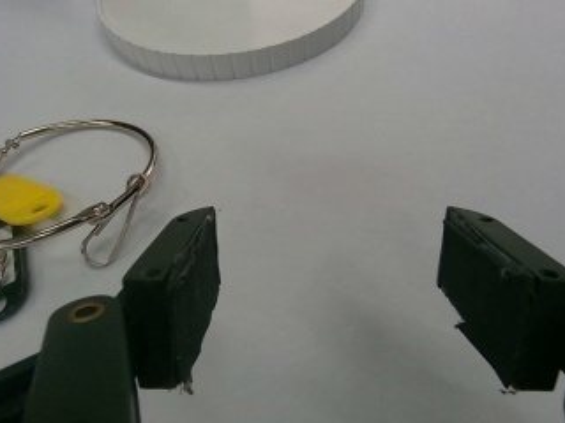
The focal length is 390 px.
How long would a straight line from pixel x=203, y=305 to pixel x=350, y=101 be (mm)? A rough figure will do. The distance is about 141 mm.
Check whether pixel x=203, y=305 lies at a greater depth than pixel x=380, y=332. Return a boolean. false
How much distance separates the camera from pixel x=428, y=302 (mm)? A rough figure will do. It's roughly 133 mm from the lens.
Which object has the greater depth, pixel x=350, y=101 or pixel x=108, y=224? The more distant is pixel x=350, y=101.
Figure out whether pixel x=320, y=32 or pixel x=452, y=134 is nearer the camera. Pixel x=452, y=134 is closer.
